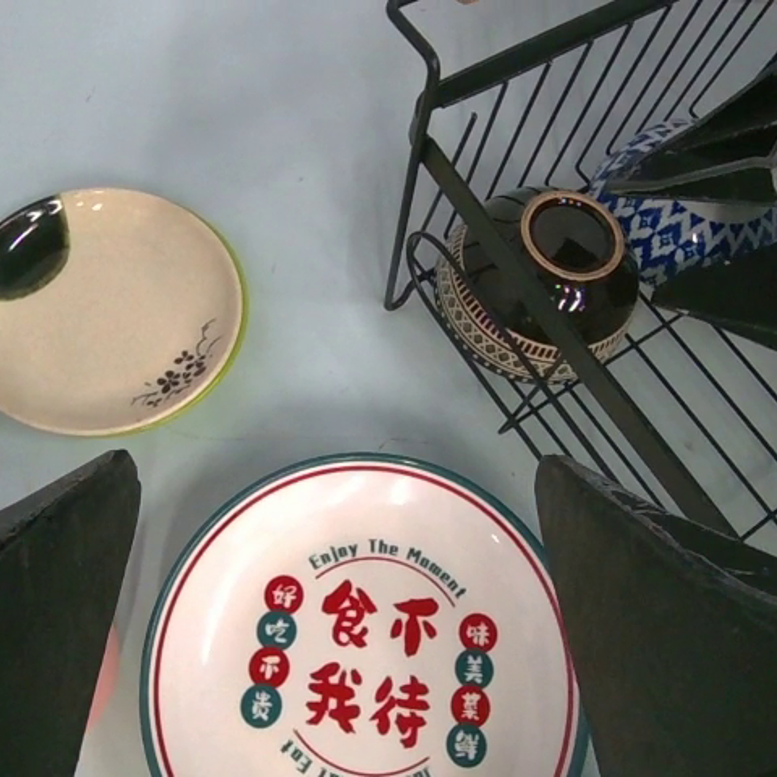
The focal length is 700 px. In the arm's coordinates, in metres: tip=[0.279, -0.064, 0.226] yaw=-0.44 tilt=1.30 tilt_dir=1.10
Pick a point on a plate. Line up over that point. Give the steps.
Plate: at (96, 295)
Where the gripper would land: (297, 595)
Error right in the picture ≈ -0.116 m
Error up in the picture ≈ 0.164 m
Picture right, in the arm's axes = (cos(yaw), sin(yaw)) = (cos(-0.44), sin(-0.44)) = (0.905, -0.426)
Picture up, in the arm's axes = (-sin(yaw), cos(yaw)) = (0.426, 0.905)
Move = error right · picture right + error up · picture up = -0.116 · (0.905, -0.426) + 0.164 · (0.426, 0.905) = (-0.035, 0.198) m
New position = tip + move = (0.279, -0.064) + (-0.035, 0.198) = (0.244, 0.134) m
Distance to move = √((-0.035)² + 0.198²) = 0.201 m
Lined up before the move (within 0.02 m)? 0.201 ≥ 0.02, so no
